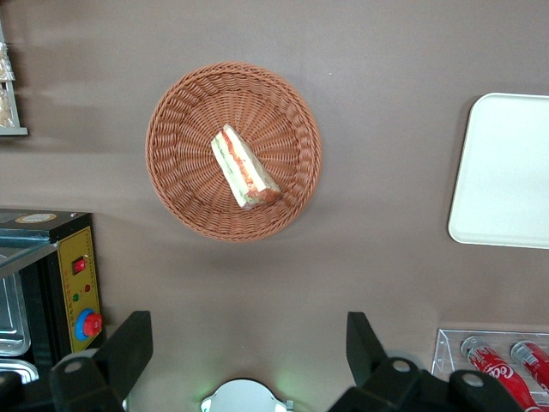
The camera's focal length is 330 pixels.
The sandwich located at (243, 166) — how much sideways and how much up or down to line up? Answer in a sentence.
Pointing the fingers straight at the sandwich located at (243, 166) calls for a shift of 3.7cm to the left and 6.0cm up.
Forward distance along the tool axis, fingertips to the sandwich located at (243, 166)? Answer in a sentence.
Looking down the gripper's axis, the fingertips are behind the sandwich located at (243, 166) by 36.2cm.
